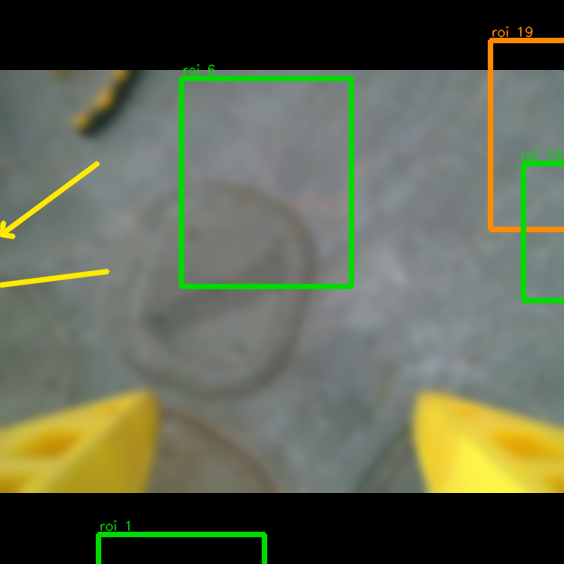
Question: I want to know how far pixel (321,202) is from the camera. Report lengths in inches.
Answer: roughly 9.4 inches

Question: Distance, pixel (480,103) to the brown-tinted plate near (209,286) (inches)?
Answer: roughly 8.8 inches

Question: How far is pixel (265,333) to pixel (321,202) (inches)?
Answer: roughly 3.8 inches

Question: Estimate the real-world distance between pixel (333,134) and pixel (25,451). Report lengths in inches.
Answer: roughly 9.5 inches

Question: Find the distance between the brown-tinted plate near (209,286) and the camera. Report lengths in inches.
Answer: roughly 9.6 inches

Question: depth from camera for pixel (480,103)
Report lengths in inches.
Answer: roughly 9.1 inches

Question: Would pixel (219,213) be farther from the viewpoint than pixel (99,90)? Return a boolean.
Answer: false

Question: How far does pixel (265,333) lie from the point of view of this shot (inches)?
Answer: roughly 9.1 inches

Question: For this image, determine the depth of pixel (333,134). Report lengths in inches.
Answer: roughly 9.7 inches

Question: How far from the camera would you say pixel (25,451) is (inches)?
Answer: roughly 2.6 inches

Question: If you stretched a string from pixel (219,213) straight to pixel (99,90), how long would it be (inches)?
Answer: roughly 6.5 inches

